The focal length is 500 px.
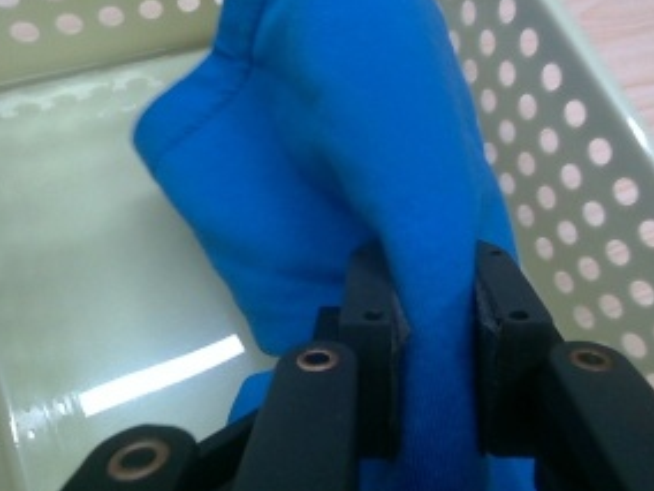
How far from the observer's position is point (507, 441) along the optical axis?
7.8 centimetres

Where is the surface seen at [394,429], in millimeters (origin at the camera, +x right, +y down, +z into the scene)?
(11, 30, 79)

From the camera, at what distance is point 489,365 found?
77 millimetres

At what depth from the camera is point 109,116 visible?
8.26 inches

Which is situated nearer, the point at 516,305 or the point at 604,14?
the point at 516,305

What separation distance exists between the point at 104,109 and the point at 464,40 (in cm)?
14.7

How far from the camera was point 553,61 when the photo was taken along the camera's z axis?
0.157 m

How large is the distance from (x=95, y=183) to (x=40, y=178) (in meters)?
0.019

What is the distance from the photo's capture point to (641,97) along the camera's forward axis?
255 millimetres

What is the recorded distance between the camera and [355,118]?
96 mm

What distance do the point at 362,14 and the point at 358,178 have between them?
3.3 centimetres

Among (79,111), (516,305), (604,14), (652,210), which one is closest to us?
(516,305)

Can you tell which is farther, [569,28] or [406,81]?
[569,28]

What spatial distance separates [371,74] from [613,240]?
0.109m

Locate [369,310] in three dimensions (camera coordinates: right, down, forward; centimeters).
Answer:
(0.7, 1.0, 8.0)

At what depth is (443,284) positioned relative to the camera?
8.8 centimetres

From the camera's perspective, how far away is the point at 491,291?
8.1 centimetres

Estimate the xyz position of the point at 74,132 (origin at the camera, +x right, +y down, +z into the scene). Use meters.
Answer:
(-0.098, -0.044, 0.206)

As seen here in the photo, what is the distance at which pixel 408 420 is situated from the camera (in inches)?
3.25

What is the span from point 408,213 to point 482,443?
0.043 metres

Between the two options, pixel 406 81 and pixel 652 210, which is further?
pixel 652 210

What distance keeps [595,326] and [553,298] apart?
0.021 m

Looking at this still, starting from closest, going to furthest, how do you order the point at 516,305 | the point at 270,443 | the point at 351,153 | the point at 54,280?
the point at 270,443
the point at 516,305
the point at 351,153
the point at 54,280
